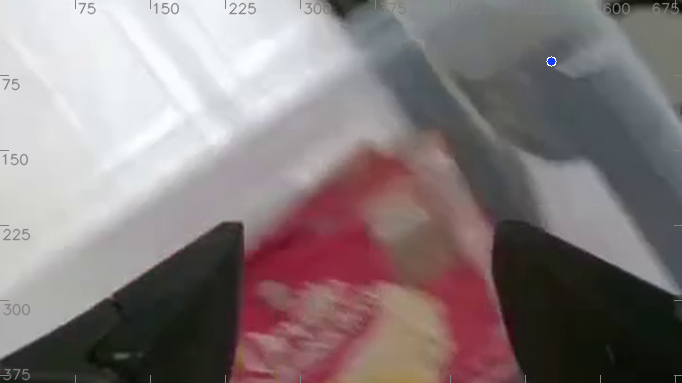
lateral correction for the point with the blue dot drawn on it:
right
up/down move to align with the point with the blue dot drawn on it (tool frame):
1 cm up
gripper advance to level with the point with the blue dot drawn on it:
10 cm
